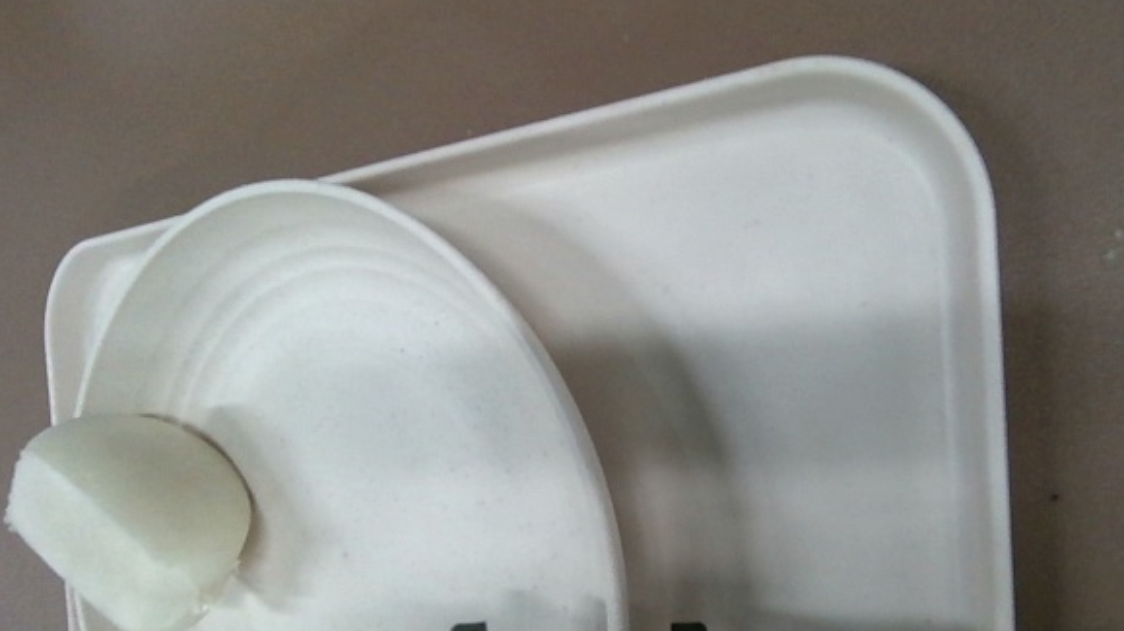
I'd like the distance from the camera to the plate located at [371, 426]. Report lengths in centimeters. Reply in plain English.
The camera is separated from the plate located at [371, 426] by 20.3 cm.

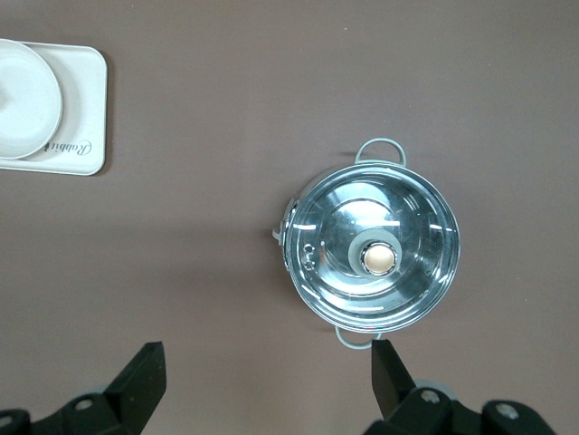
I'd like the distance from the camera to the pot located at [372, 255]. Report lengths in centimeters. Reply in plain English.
The camera is separated from the pot located at [372, 255] by 43.6 cm.

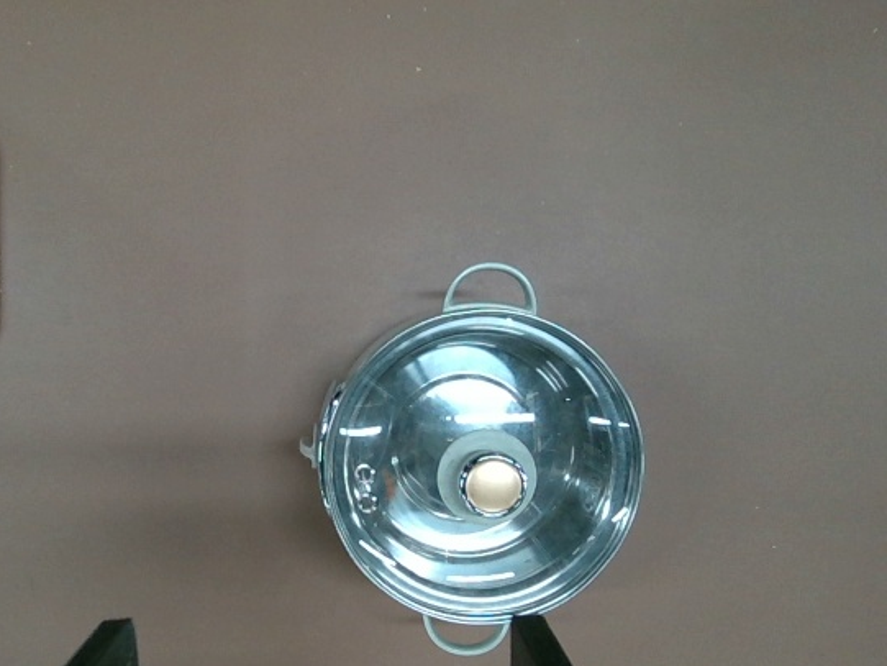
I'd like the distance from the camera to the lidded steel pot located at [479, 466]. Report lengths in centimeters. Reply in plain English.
The camera is separated from the lidded steel pot located at [479, 466] by 43.0 cm.

